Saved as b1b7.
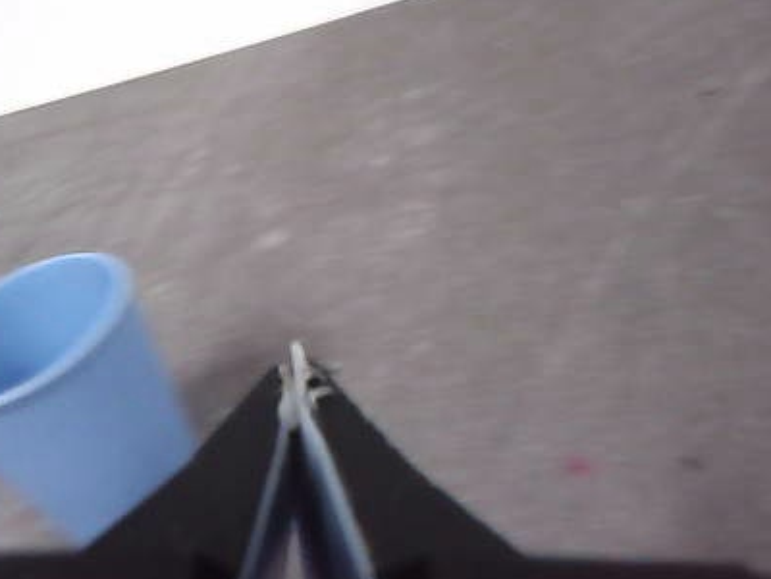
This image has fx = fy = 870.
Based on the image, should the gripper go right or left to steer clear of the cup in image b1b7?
right
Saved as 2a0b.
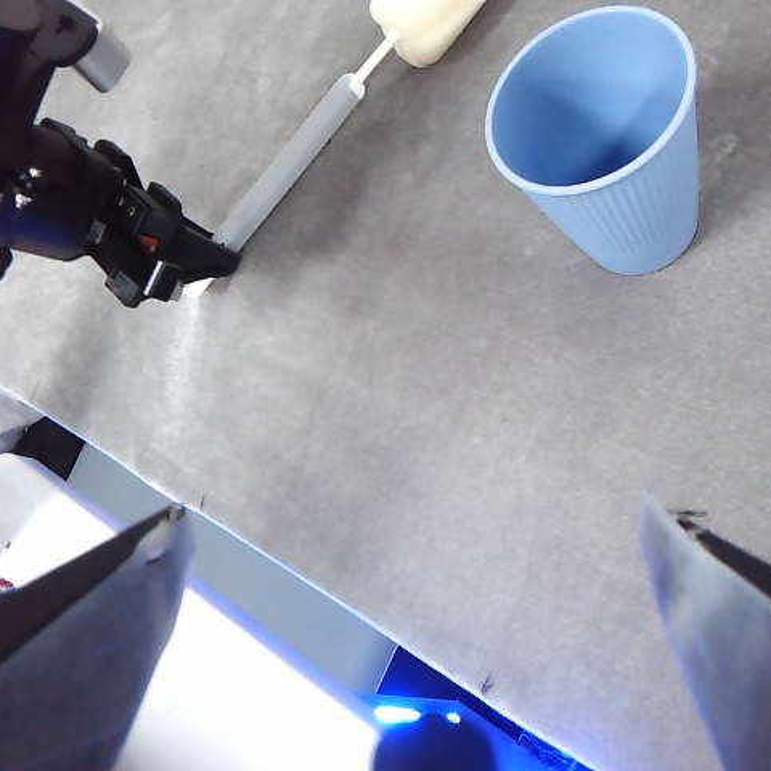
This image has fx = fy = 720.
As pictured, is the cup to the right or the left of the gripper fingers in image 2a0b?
right
